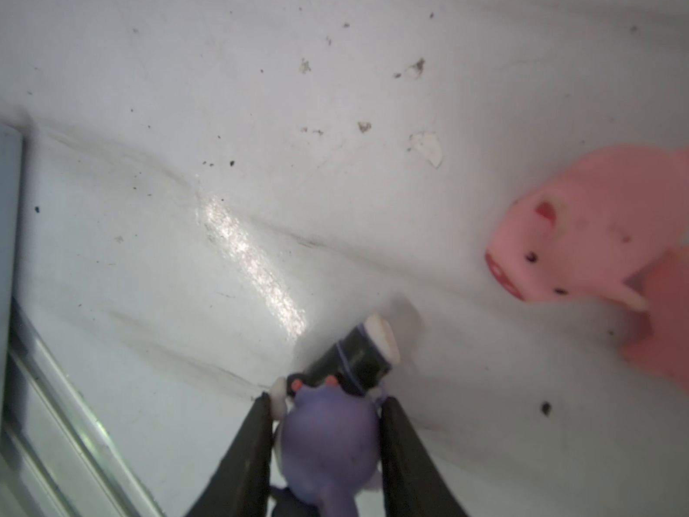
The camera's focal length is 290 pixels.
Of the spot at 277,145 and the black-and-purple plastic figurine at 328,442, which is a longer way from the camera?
Of the spot at 277,145 and the black-and-purple plastic figurine at 328,442, the camera is farther from the spot at 277,145.
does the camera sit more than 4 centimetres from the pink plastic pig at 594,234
yes
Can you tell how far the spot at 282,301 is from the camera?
The range from the camera to the spot at 282,301 is 11.3 centimetres.
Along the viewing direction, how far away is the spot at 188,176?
The camera's distance to the spot at 188,176 comes out to 11.1 centimetres.
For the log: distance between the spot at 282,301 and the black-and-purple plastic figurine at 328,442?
The direct distance between the spot at 282,301 and the black-and-purple plastic figurine at 328,442 works out to 4.9 centimetres.
